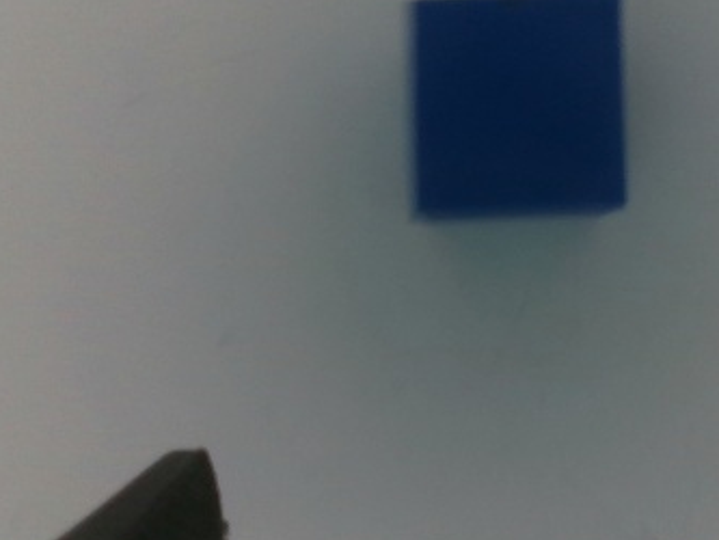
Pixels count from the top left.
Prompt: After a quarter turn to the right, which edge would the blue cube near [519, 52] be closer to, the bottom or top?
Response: bottom

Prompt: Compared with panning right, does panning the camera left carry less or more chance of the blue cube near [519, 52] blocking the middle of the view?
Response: less

